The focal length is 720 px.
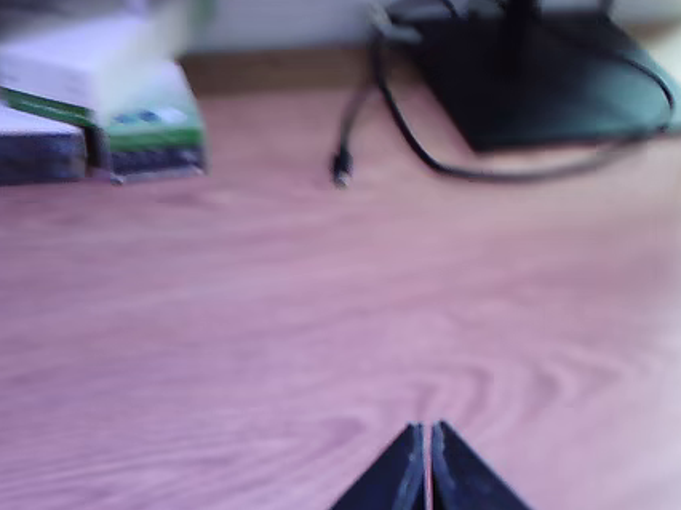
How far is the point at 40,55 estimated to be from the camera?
1.176 feet

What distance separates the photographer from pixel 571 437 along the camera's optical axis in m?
0.286

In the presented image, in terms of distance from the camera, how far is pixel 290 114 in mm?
464

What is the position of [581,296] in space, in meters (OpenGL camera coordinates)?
(0.119, -0.020, -0.350)

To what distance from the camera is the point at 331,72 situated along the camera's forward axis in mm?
512

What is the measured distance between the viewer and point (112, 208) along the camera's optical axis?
38.1 centimetres

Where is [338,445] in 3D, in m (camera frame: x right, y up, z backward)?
(-0.001, -0.074, -0.278)

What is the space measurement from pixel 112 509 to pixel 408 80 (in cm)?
35.0

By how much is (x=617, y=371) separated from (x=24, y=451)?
0.243 m

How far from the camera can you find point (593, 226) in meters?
0.394

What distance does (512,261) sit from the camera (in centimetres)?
36.8

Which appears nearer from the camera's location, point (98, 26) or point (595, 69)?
point (98, 26)

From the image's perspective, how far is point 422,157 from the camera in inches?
17.08

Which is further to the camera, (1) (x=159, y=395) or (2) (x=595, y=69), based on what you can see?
(2) (x=595, y=69)

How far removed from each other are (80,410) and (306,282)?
0.114 metres

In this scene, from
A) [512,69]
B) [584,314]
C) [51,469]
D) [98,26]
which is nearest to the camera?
[51,469]

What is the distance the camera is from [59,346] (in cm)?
31.0

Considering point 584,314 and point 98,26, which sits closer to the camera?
point 584,314

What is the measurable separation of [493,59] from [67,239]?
317mm

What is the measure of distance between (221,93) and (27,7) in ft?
0.377

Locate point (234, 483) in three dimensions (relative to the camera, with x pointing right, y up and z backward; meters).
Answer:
(-0.038, -0.083, -0.264)

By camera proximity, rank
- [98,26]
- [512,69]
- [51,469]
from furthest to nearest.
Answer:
[512,69] → [98,26] → [51,469]

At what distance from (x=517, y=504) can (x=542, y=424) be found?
0.207m
